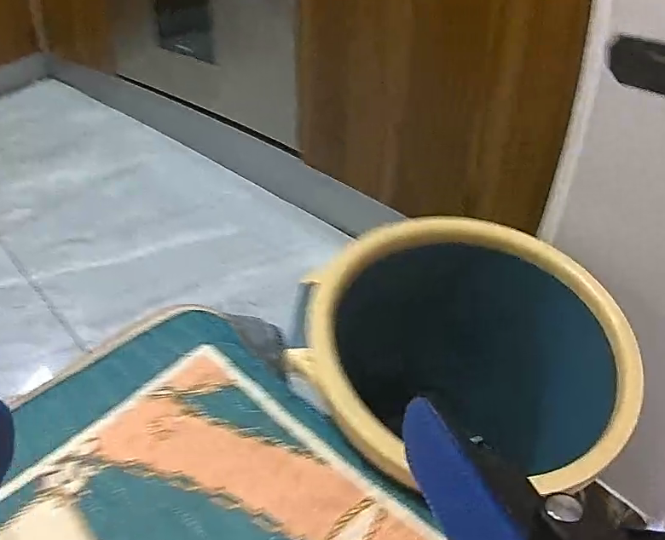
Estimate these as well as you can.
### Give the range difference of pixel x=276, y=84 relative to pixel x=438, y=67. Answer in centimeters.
20.0

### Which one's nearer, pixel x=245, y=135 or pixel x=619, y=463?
pixel x=619, y=463

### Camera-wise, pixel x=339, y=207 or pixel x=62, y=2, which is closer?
pixel x=339, y=207

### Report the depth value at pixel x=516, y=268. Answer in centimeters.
45.5

